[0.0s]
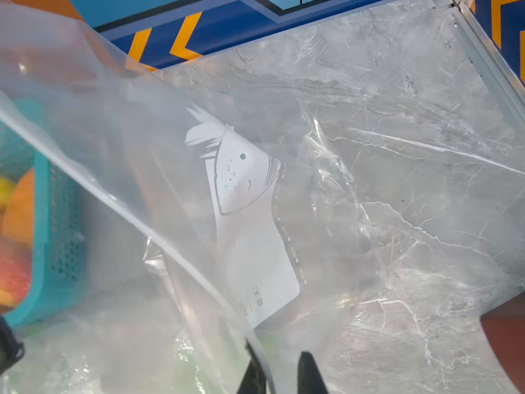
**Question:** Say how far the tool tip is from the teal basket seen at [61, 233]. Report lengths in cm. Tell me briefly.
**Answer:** Approximately 33.6 cm.

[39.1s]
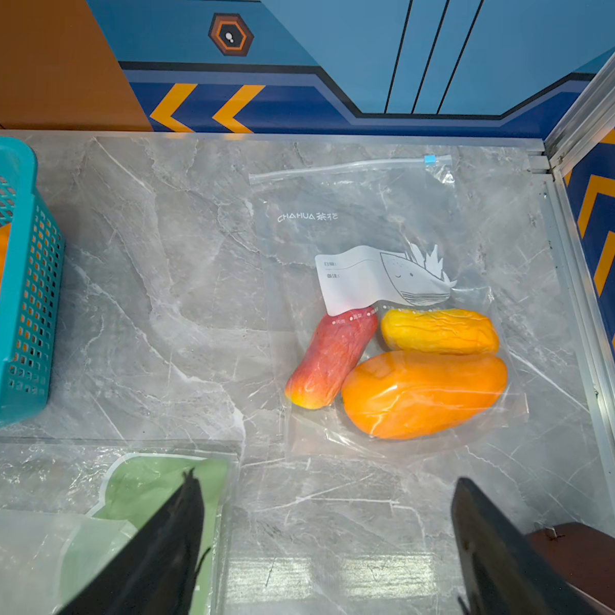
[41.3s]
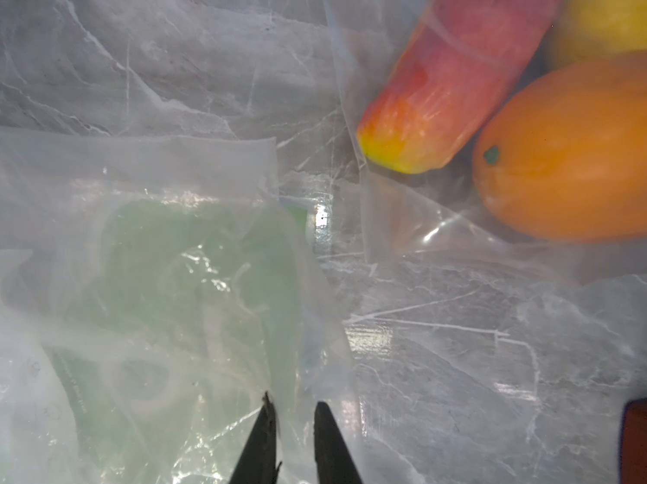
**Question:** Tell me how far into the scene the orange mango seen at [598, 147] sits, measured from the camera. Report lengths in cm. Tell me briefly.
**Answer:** The depth is 10.7 cm.

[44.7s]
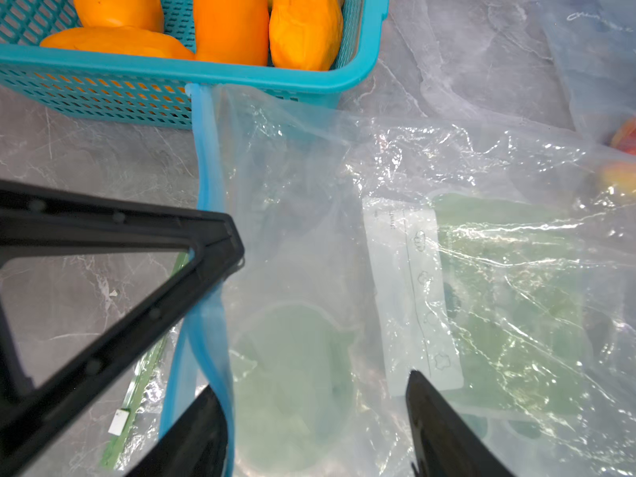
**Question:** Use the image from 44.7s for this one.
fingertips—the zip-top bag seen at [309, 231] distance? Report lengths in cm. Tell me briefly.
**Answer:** About 15.6 cm.

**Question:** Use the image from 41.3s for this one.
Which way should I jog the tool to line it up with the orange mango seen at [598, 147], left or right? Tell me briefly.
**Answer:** Right, as far as I can tell.

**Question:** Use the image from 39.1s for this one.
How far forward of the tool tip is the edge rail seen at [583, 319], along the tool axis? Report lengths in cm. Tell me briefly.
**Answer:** That'd be 30.3 cm.

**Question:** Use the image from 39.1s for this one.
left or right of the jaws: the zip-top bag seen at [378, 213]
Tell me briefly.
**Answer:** right

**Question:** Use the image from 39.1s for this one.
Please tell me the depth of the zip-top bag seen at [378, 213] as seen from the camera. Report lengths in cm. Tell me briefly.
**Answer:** 44.0 cm, roughly.

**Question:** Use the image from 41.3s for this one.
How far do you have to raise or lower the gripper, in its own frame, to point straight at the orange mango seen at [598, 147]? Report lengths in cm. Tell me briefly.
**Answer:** Go 7.2 cm up.

